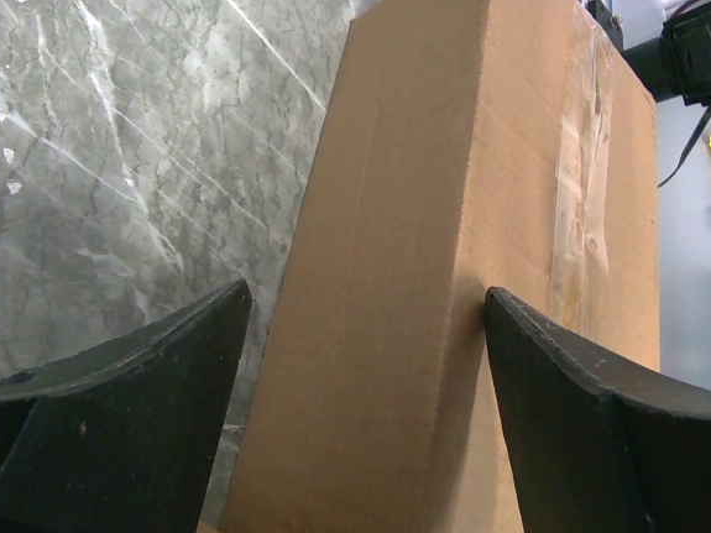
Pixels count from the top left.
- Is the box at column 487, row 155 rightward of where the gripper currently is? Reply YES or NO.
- YES.
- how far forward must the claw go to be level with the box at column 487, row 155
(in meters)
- 0.046 meters.
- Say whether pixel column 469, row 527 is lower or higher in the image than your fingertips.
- Lower.
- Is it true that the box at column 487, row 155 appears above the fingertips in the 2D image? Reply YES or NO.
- YES.
